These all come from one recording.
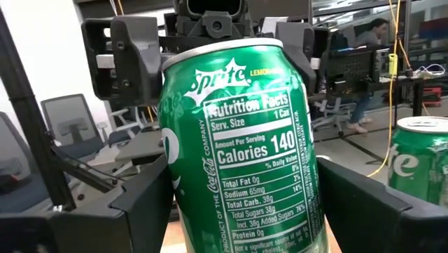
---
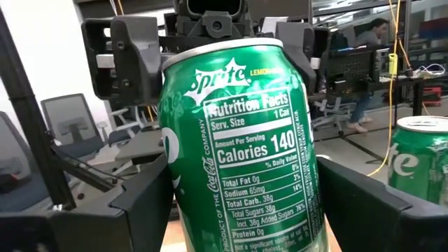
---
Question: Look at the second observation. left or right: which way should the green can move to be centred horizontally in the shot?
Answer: left

